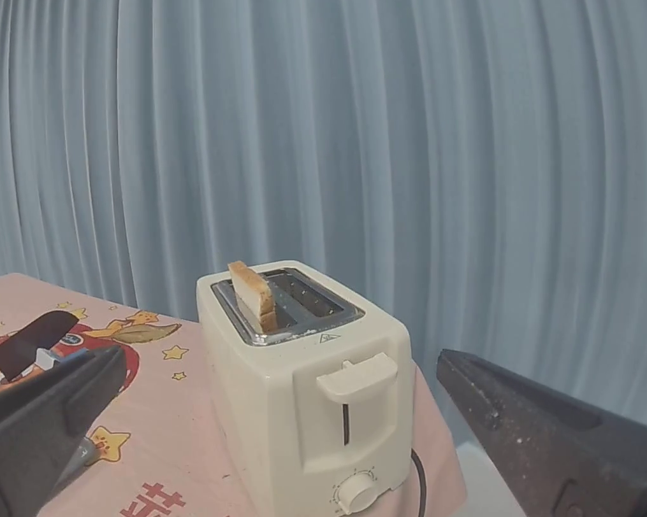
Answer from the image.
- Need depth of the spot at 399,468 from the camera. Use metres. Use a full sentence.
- The spot at 399,468 appears at a camera distance of 0.265 m.
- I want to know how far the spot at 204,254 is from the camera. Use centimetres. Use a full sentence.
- The spot at 204,254 has a depth from the camera of 122.4 cm.
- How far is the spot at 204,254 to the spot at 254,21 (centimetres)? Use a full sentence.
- Taking depth into account, the spot at 204,254 and the spot at 254,21 are 85.6 cm apart.
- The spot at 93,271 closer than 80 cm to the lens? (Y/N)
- N.
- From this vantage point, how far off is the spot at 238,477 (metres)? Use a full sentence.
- From where the picture was taken, the spot at 238,477 is about 0.286 m away.
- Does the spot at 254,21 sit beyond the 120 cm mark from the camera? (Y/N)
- N.
